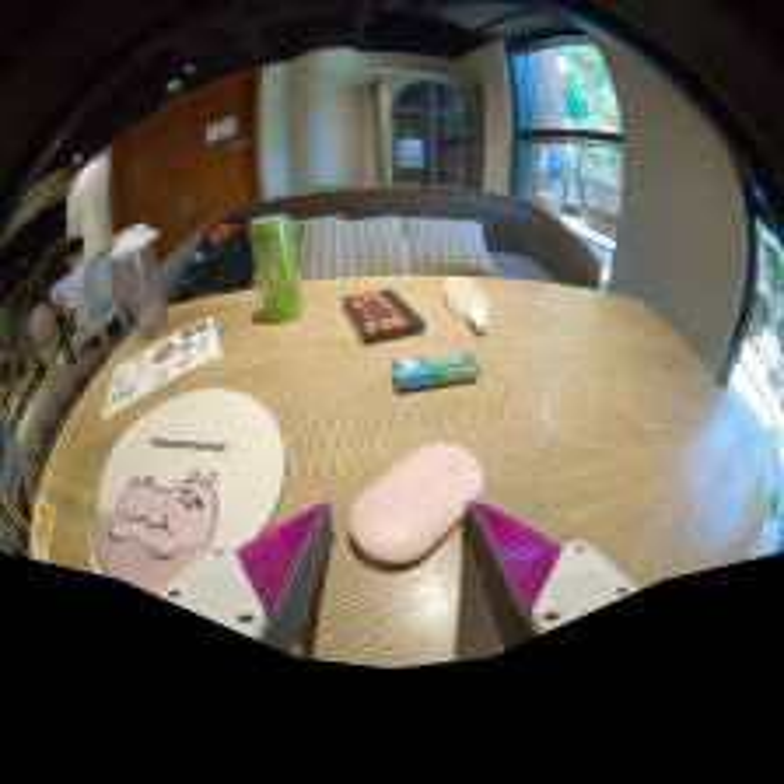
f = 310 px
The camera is 0.196 m above the tabletop.
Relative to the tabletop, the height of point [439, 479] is 0.031 m.
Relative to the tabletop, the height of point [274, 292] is 0.048 m.
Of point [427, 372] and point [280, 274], point [280, 274] is higher.
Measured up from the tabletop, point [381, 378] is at 0.000 m.
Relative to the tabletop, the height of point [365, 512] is 0.029 m.
